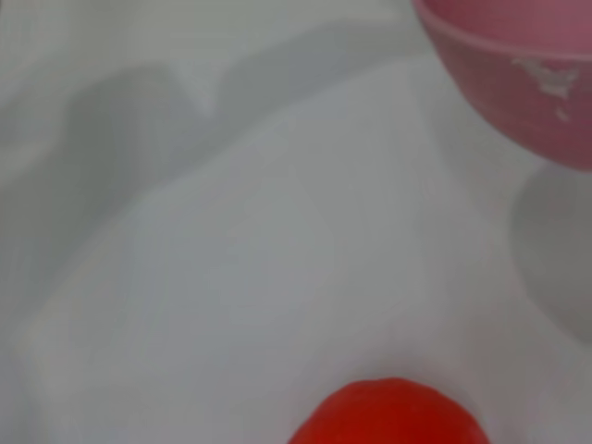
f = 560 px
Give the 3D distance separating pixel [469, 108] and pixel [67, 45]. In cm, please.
29.5 centimeters
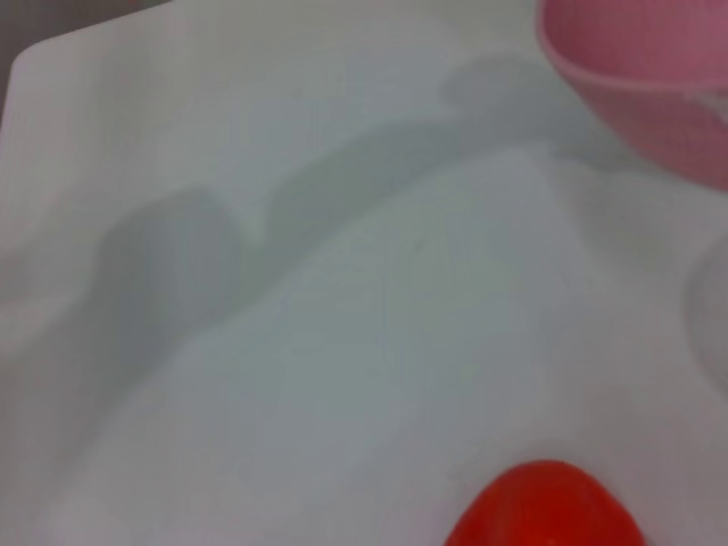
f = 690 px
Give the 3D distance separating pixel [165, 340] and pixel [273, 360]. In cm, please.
6.4 centimeters
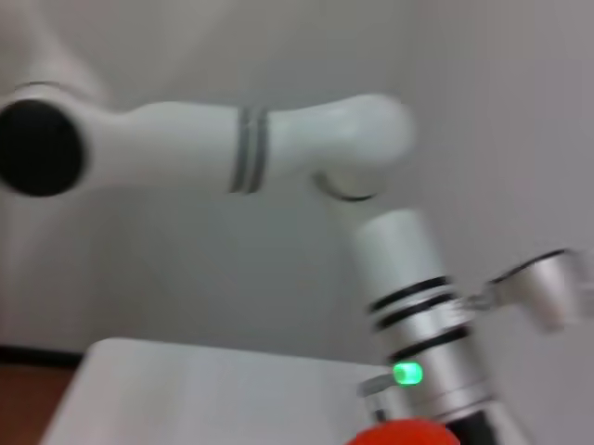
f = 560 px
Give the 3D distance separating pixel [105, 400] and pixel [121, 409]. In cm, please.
2.3 centimeters
